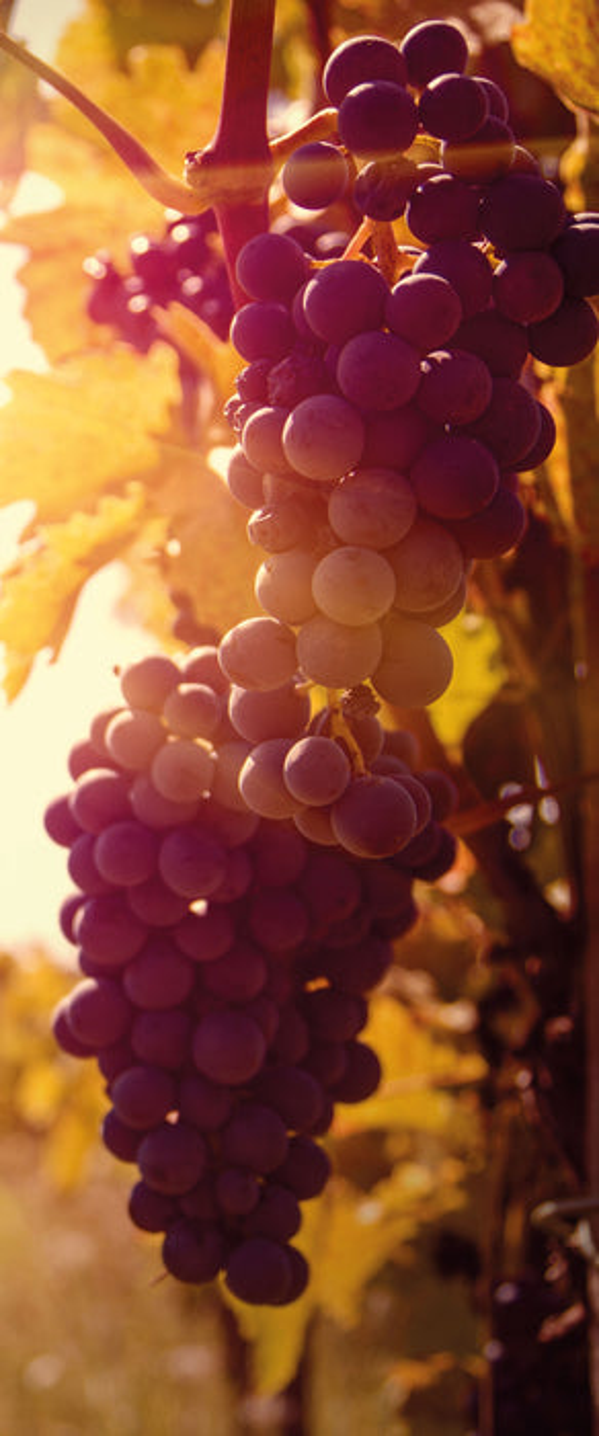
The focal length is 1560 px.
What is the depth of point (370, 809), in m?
0.24
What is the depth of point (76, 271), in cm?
42.1
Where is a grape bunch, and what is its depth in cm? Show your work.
Position in the image: (224, 965)
Edges: (206, 645), (243, 1297)
Span in pixels = √((243 − 206)² + (1297 − 645)²) = 653 px
Real span ≈ 12.7 cm
Distance from the camera = focal length × real span ÷ span in pixels = 1560 × 12.7 ÷ 653 = 30.3 cm
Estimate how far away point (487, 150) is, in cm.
24.0
